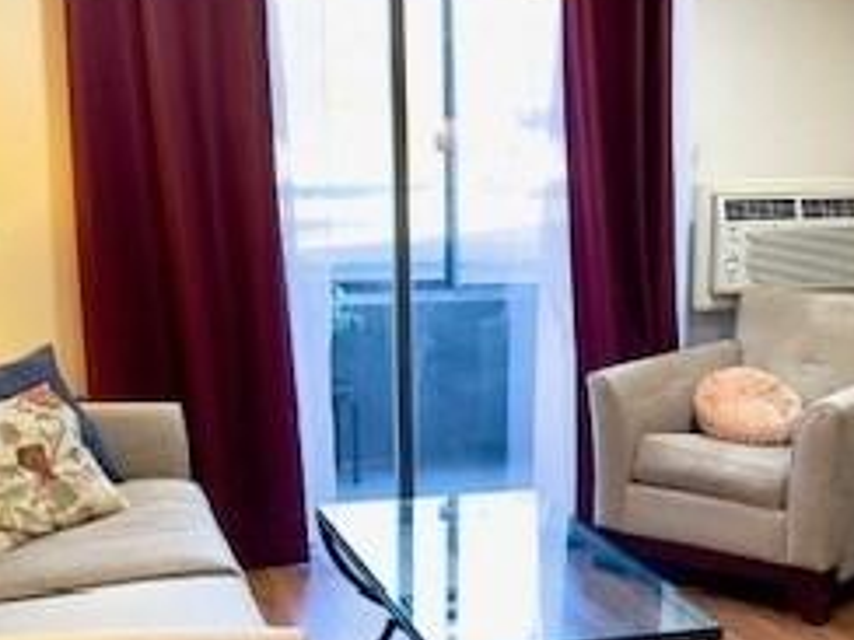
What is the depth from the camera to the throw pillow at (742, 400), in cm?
473.8
